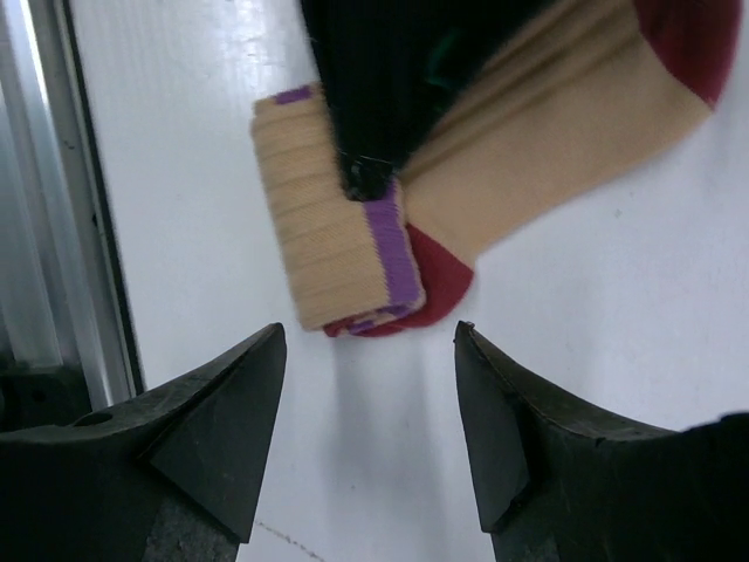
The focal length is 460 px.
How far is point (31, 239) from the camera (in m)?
0.196
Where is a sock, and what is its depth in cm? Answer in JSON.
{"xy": [599, 84], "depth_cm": 17.7}
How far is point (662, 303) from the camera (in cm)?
20.8
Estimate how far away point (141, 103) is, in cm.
18.7
